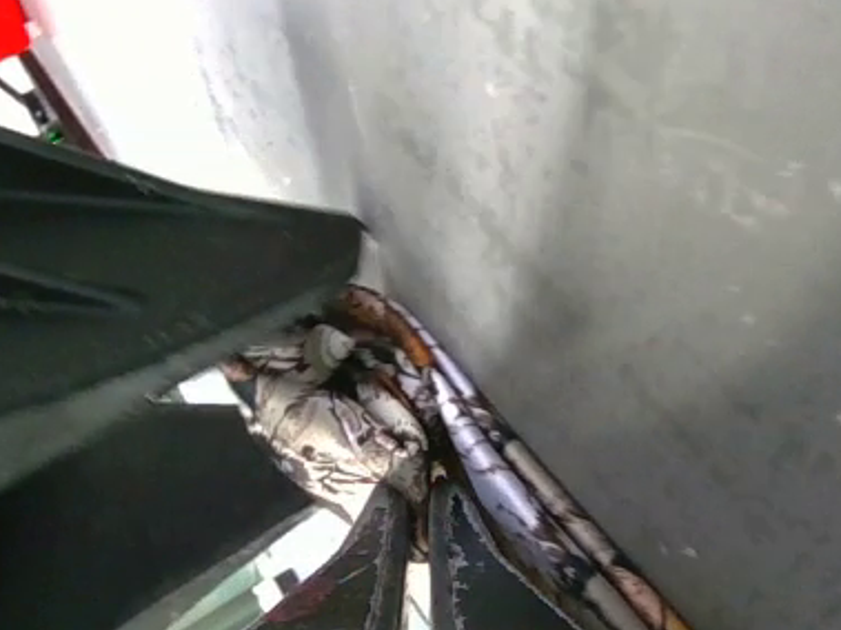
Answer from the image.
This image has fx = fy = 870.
The gap between the jaw tips and the fabric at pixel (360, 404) is about 2.1 centimetres.
